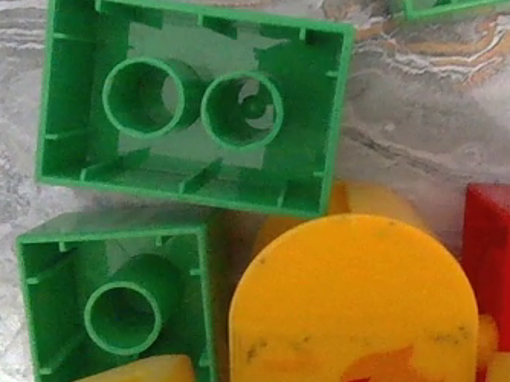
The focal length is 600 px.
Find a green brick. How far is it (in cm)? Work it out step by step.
Position in the image: (225, 119)
Edge pixels: (176, 199), (202, 6)
Span in pixels = sqrt((202 - 176)^2 + (199 - 6)^2) = 195 px
Actual span: about 3.1 cm
Depth = focal length * actual span / span in pixels = 600 * 3.1 / 195 = 9.5 cm
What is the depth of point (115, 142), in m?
0.11
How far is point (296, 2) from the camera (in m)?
0.12
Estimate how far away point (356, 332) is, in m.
0.09
